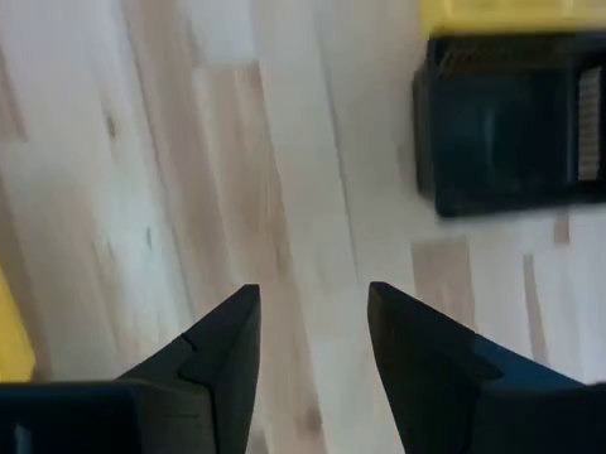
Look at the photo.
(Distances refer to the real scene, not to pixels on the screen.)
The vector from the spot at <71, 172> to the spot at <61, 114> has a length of 3.7 centimetres.
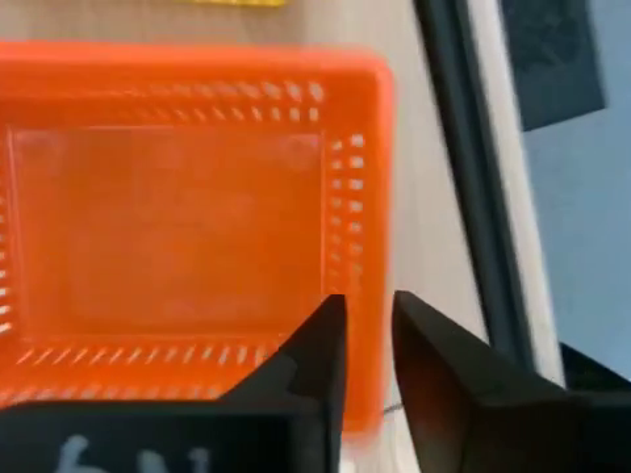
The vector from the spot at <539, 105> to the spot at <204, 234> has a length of 47.3 centimetres.
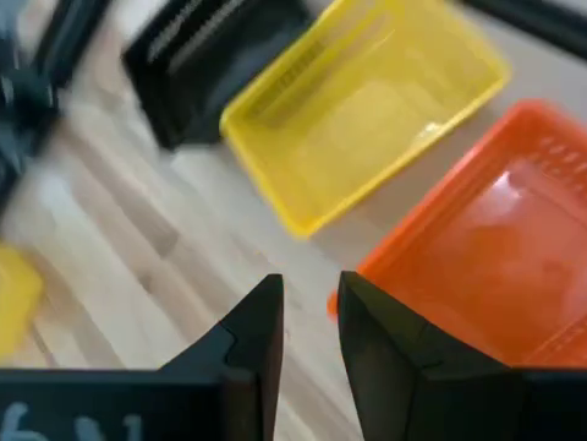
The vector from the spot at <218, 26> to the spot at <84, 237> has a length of 33.4 centimetres.
